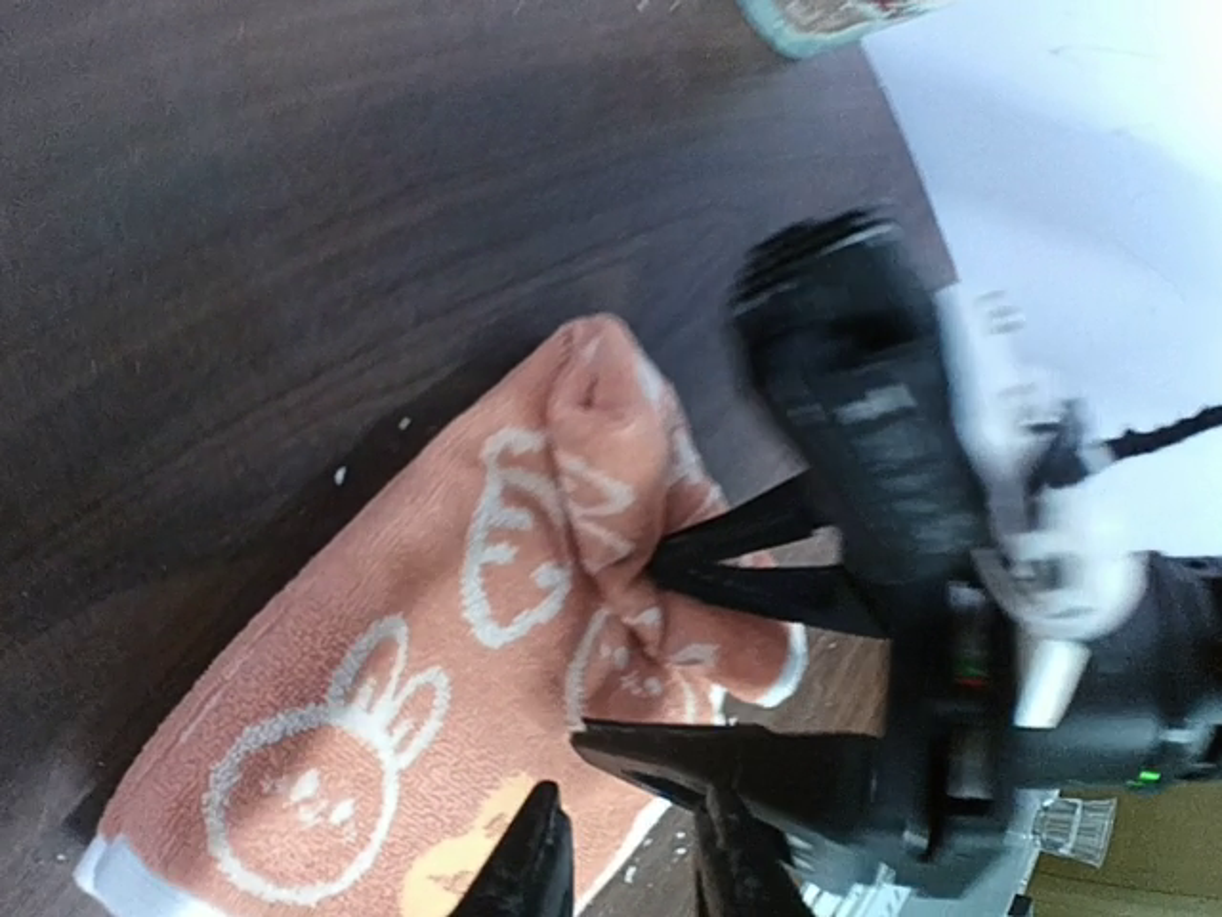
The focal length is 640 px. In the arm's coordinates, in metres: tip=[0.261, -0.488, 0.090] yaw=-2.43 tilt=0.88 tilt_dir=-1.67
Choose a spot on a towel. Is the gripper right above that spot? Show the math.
Towel: pixel (354, 753)
Where the gripper would land: (454, 726)
Gap right in the picture: about -0.027 m
Gap up in the picture: about -0.003 m
Picture right, in the arm's axes = (cos(yaw), sin(yaw)) = (cos(-2.43), sin(-2.43)) = (-0.757, -0.653)
Picture up, in the arm's axes = (-sin(yaw), cos(yaw)) = (0.653, -0.757)
Move = gap right * picture right + gap up * picture up = -0.027 * (-0.757, -0.653) + (-0.003) * (0.653, -0.757) = (0.018, 0.020) m
New position = tip + move = (0.261, -0.488) + (0.018, 0.020) = (0.279, -0.468) m
Length of the move = sqrt(0.018^2 + 0.020^2) = 0.027 m
Lined up (within 0.02 m)? 0.027 >= 0.02, so no
